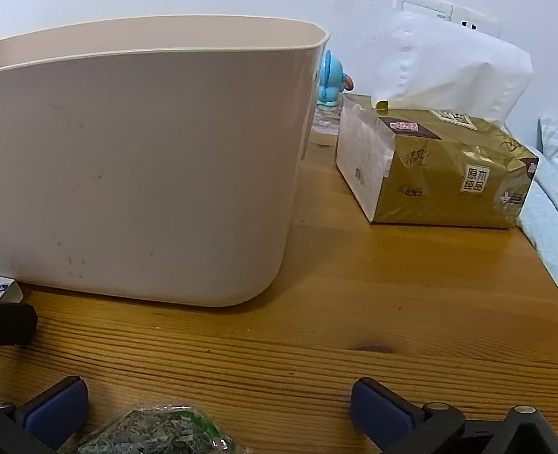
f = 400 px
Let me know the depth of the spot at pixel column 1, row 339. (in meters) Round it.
0.13 meters
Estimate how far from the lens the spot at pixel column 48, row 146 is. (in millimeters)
122 millimeters
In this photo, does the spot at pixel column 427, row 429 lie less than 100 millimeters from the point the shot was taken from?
yes
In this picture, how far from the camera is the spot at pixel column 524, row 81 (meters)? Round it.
0.25 meters
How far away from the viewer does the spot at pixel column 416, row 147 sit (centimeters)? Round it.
23 centimeters
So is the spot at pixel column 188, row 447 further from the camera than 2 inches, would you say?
yes
